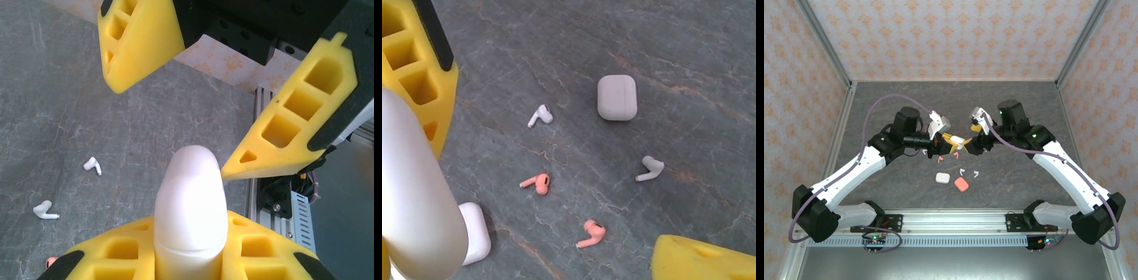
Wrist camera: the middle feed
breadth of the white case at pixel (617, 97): 4 centimetres.
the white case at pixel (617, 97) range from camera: 40 centimetres.
